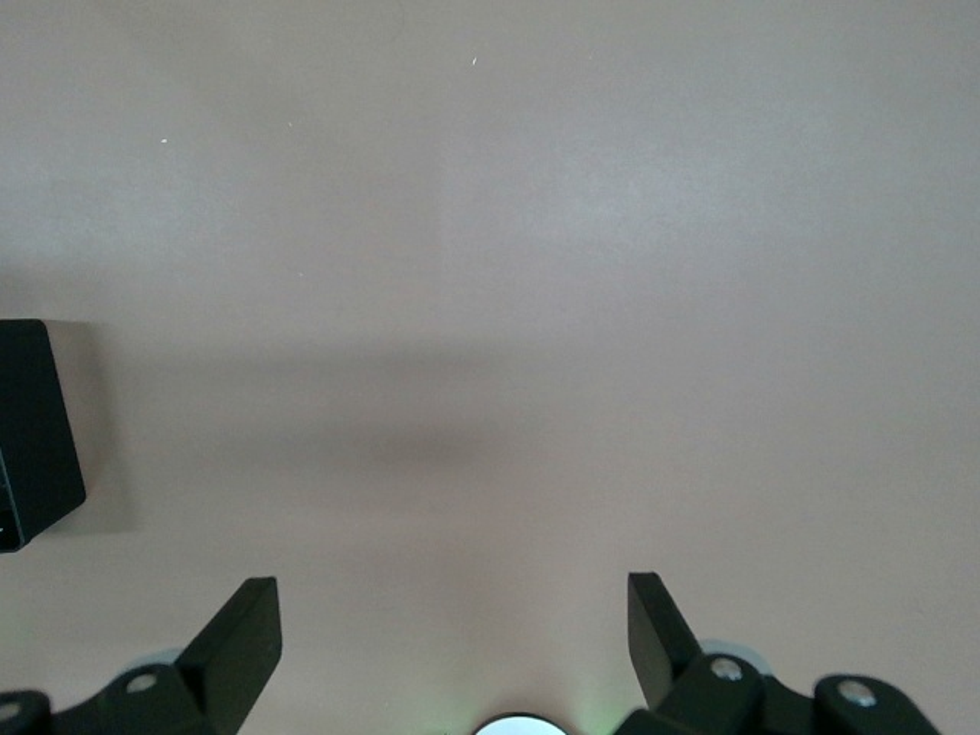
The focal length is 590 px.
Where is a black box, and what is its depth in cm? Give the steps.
Position in the image: (42, 489)
Edges: (42, 323), (42, 530)
Apparent size = 530 - 323 = 207 px
Real size ~ 22.5 cm
Depth = focal length * real size / apparent size = 590 * 22.5 / 207 = 64.1 cm
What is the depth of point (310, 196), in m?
0.622
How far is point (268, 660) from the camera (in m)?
0.143
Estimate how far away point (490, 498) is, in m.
0.671
